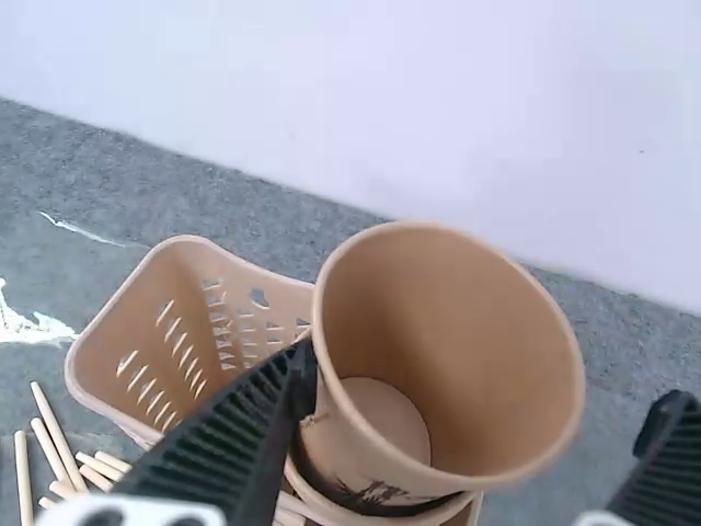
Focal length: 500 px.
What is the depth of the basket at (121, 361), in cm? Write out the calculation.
Physical span ≈ 8.3 cm
Opposite edges: (77, 400), (260, 267)
Apparent span = √((260 − 77)² + (400 − 267)²) = 226 px
Distance from the camera = focal length × physical span ÷ apparent span = 500 × 8.3 ÷ 226 = 18.4 cm
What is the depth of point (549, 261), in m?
0.41
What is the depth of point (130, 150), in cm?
43.7
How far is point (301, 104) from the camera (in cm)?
35.8
